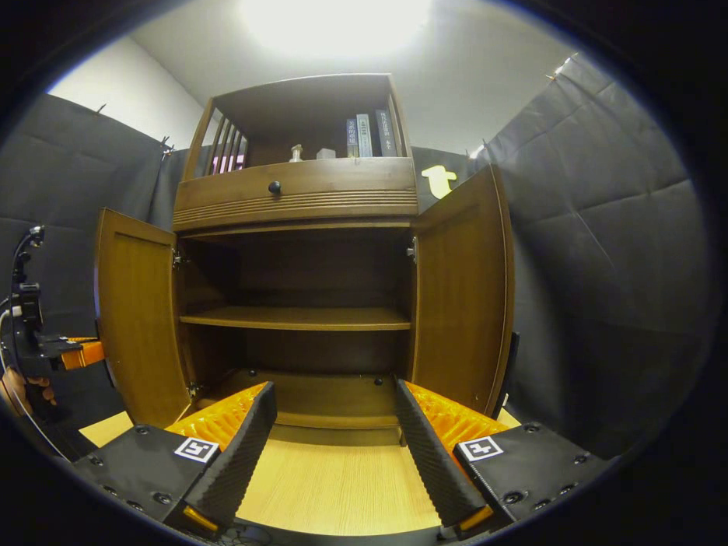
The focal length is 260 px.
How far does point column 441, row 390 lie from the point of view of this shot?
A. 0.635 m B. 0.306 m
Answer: B
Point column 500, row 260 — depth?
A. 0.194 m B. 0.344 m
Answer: A
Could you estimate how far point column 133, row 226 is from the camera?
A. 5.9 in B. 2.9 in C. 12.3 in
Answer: C
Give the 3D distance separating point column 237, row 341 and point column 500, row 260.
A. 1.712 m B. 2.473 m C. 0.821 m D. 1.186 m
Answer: C
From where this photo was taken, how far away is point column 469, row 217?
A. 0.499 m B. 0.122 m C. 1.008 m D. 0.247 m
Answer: D
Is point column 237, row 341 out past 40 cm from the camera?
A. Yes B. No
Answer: A
